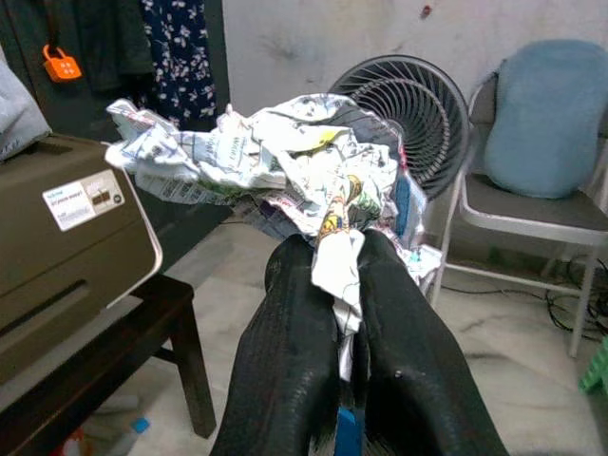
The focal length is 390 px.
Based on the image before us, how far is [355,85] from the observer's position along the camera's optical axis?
637 mm

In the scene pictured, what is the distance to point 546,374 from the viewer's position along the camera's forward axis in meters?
1.014

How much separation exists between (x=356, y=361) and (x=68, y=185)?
503 mm

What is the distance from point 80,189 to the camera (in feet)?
1.569

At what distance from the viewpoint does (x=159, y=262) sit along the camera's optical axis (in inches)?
23.13

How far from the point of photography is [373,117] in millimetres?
113

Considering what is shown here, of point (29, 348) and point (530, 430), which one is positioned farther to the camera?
point (530, 430)

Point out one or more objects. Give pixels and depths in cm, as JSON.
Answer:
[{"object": "dark stand", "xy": [142, 328], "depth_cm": 60.9}]

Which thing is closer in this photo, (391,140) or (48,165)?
(391,140)

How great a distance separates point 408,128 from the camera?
2.067 ft

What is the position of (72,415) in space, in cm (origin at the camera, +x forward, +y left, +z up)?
(51.0, 30.4, -24.9)

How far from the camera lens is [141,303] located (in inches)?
25.76

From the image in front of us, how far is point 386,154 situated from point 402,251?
0.033m

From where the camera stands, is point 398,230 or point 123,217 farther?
point 123,217

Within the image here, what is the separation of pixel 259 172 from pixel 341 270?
3.2 centimetres

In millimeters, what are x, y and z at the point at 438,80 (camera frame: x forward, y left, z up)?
(601, -211, 229)

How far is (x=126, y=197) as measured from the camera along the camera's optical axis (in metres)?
0.535

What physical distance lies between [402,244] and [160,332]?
23.79 inches
